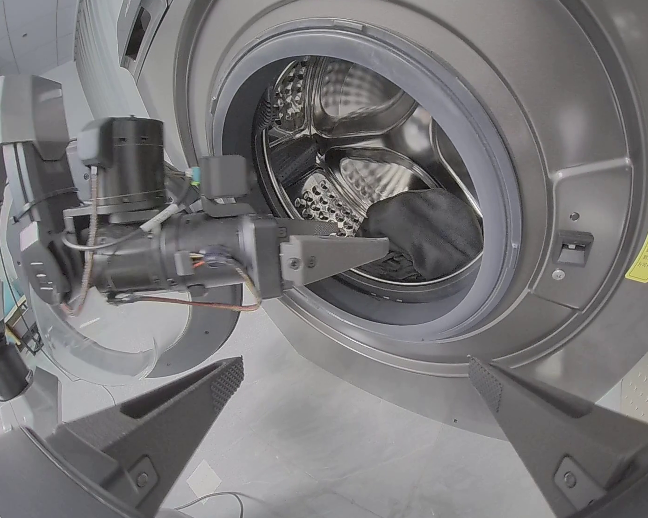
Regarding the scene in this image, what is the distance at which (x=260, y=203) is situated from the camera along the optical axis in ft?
1.088

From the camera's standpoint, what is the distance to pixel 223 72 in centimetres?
17.2

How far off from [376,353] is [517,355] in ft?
0.662

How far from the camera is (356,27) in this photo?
9.2 cm

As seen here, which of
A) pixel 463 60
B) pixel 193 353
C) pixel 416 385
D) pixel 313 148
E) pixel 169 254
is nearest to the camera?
pixel 463 60

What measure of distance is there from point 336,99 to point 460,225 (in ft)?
1.175

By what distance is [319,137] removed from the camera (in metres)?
0.506

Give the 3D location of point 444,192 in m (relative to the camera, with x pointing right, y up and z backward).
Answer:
(0.185, 0.100, -0.335)

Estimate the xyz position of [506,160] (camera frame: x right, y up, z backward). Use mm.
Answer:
(90, 48, -94)

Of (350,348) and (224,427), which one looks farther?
(224,427)

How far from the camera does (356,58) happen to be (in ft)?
0.341

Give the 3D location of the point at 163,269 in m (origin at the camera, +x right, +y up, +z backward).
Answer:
(-0.115, -0.009, -0.159)

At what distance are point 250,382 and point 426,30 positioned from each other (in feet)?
2.622

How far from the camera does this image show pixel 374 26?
88mm

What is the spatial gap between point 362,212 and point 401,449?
20.63 inches

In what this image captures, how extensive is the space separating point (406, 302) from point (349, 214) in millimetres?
305

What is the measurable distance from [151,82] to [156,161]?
8.31 inches

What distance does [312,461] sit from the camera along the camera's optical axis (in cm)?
44.6

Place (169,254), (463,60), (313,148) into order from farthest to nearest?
(313,148)
(169,254)
(463,60)

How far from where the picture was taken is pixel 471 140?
0.100 metres

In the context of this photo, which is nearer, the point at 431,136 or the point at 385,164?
the point at 431,136

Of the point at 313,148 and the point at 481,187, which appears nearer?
the point at 481,187

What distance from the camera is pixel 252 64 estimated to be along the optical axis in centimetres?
14.4
